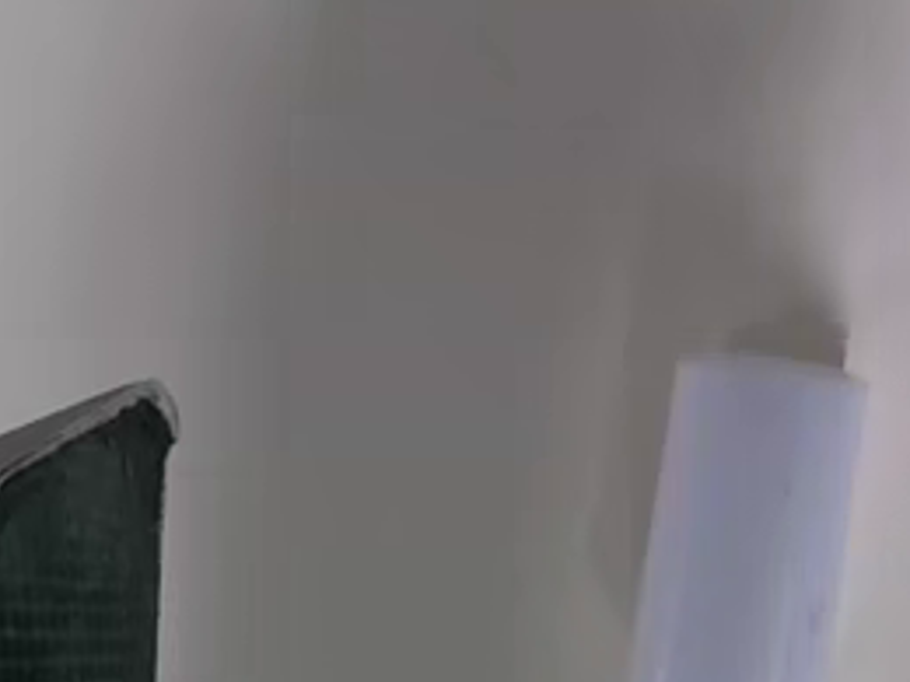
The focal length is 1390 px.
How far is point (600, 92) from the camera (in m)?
0.197
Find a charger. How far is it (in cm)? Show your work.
Position in the image: (757, 568)
Endpoints: (643, 592), (834, 616)
Size in the image = sqrt((834 - 643)**2 + (616 - 592)**2) = 193 px
Real size ~ 2.5 cm
Distance from the camera = focal length * real size / size in the image = 1390 * 2.5 / 193 = 18.0 cm
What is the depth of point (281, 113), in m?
0.205
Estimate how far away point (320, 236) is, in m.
0.203
